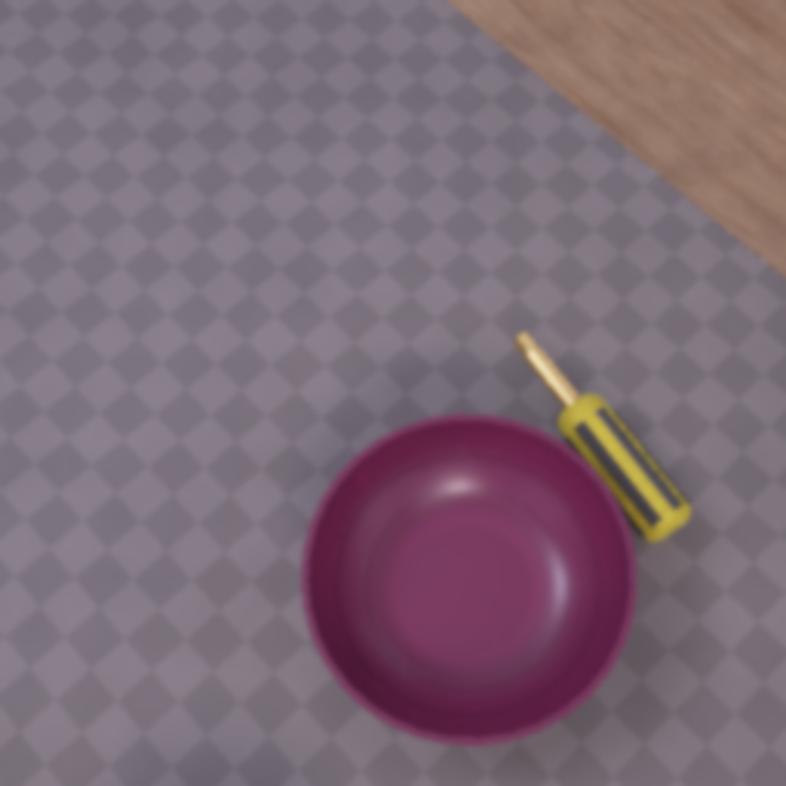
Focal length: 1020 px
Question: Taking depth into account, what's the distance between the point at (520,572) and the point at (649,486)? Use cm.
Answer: 6.8 cm

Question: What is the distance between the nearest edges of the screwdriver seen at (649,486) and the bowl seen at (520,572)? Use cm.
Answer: 1.5 cm

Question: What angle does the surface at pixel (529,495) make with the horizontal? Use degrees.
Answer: 39°

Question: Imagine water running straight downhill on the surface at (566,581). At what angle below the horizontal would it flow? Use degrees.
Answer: 33°

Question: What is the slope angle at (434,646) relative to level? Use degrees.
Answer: 2°

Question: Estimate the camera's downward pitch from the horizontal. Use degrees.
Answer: 67°

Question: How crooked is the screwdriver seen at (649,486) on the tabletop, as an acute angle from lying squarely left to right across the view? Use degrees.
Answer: 56°

